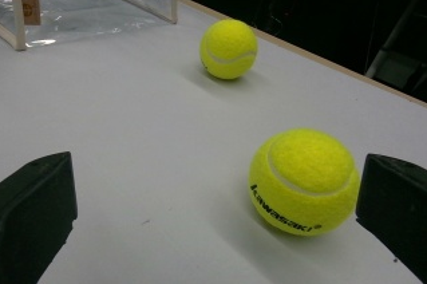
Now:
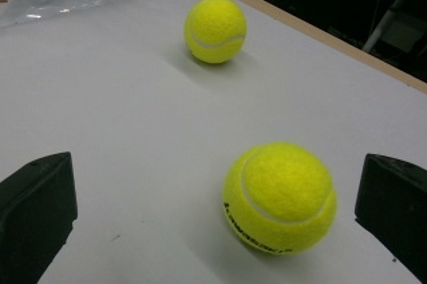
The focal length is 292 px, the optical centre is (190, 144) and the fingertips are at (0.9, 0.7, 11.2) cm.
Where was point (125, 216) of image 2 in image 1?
[152, 203]
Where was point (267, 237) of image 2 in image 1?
[296, 212]
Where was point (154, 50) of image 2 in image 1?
[171, 68]
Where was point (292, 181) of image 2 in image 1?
[318, 156]
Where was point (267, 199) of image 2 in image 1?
[296, 173]
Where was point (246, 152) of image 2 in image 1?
[269, 139]
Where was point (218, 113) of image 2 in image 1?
[235, 120]
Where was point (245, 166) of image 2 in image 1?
[271, 148]
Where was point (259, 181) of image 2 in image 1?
[286, 157]
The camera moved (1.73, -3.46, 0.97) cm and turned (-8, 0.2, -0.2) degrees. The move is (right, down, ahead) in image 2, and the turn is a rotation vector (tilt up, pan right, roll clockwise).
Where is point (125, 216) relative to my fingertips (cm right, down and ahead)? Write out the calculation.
Match in image 1: (152, 203)
Lens distortion: small
Corrected for the turn = (152, 203) rotated by (8, -0.2, 0.2) degrees = (152, 161)
Disparity in y = 161 - 216 = -55 px
Pixels from centre = 161 - 144 = 17 px
Depth = (focal length * move down - pixels from centre * move ahead) / disparity = (292 * (-3.46) - 17 * 0.97) / (-55) = (-1010.32 - 16.49) / (-55) = -1026.81 / (-55) = 18.7 cm
Right of the camera = (x - centre x) * depth / focal length = (125 - 190) * 18.7 / 292 = -4.2 cm
Down from the camera = (y - centre y) * depth / focal length = (216 - 144) * 18.7 / 292 = 4.6 cm
Offset = (right, down, depth) - fingertips = (-4.2, 4.6, 18.7) - (0.9, 0.7, 11.2) = (-5.1, 3.9, 7.5) cm
Between the fingers? no
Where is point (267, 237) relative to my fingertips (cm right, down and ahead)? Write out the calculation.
Match in image 1: (296, 212)
Lens distortion: small
Corrected for the turn = (296, 212) rotated by (8, -0.2, 0.2) degrees = (292, 170)
Disparity in y = 170 - 237 = -67 px
Pixels from centre = 170 - 144 = 26 px
Depth = (focal length * move down - pixels from centre * move ahead) / disparity = (292 * (-3.46) - 26 * 0.97) / (-67) = (-1010.32 - 25.22) / (-67) = -1035.54 / (-67) = 15.5 cm
Right of the camera = (x - centre x) * depth / focal length = (267 - 190) * 15.5 / 292 = 4.1 cm
Down from the camera = (y - centre y) * depth / focal length = (237 - 144) * 15.5 / 292 = 4.9 cm
Offset = (right, down, depth) - fingertips = (4.1, 4.9, 15.5) - (0.9, 0.7, 11.2) = (3.2, 4.2, 4.3) cm
Between the fingers? no
